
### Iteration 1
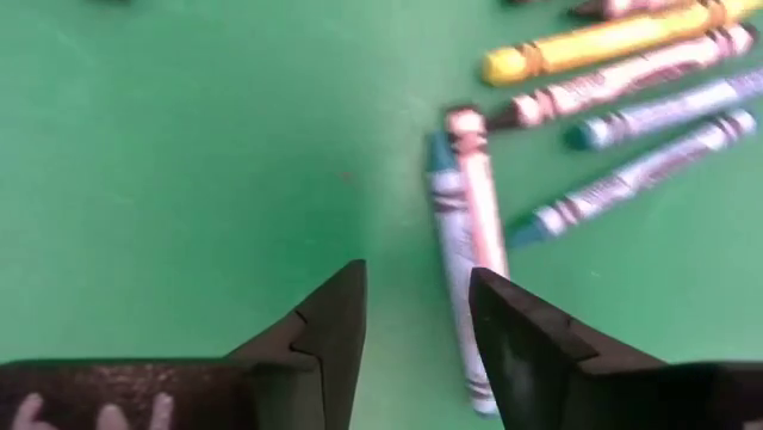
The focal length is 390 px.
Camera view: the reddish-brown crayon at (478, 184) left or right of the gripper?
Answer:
right

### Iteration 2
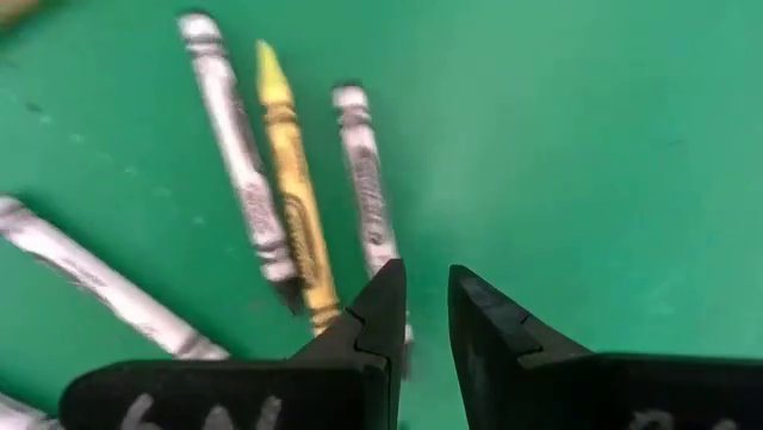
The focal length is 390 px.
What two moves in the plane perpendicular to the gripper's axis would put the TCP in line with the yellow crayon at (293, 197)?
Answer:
4 centimetres left, 2 centimetres up
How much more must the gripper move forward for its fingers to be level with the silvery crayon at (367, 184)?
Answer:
approximately 2 centimetres
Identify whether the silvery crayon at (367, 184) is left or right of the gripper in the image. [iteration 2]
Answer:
left
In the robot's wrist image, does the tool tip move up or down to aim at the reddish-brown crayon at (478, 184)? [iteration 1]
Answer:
up
